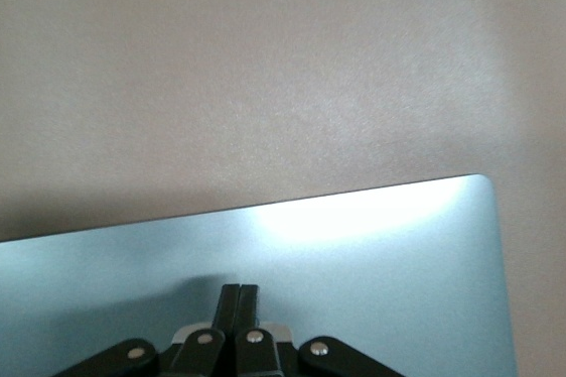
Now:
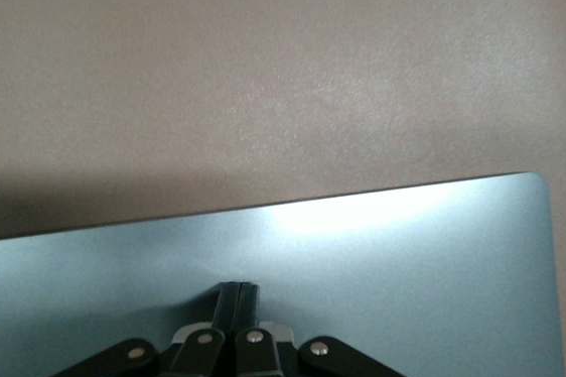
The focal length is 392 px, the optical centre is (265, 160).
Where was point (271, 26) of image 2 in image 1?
[255, 57]
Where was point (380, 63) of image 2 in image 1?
[347, 85]
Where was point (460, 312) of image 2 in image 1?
[421, 294]
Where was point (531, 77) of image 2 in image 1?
[478, 93]
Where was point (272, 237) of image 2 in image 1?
[259, 232]
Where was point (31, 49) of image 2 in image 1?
[58, 82]
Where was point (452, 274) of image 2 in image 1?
[413, 262]
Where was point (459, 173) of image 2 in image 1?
[418, 176]
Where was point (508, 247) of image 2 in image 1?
[460, 238]
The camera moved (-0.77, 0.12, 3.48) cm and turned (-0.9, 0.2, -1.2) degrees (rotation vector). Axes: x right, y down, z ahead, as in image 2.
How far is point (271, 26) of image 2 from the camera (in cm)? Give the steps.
Same point in image 1: (255, 57)
Lens distortion: small
Without the rotation = (255, 57) rotated by (0.9, -0.2, 1.2) degrees = (256, 50)
Shift in y = 50 - 26 = 24 px
Pixels from centre = 50 - 160 = -110 px
Depth = (focal length * move down - pixels from centre * move ahead) / shift = (392 * 0.12 - (-110) * 3.48) / 24 = (47.04 - (-382.8)) / 24 = 429.84 / 24 = 17.9 cm
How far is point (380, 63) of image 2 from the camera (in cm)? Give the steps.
Same point in image 1: (347, 85)
Lens distortion: small
Without the rotation = (347, 85) rotated by (0.9, -0.2, 1.2) degrees = (347, 80)
Shift in x = 347 - 380 = -33 px
Pixels from centre = 347 - 265 = 82 px
Depth = (focal length * move right - pixels from centre * move ahead) / shift = (392 * (-0.77) - 82 * 3.48) / (-33) = (-301.84 - 285.36) / (-33) = -587.2 / (-33) = 17.8 cm
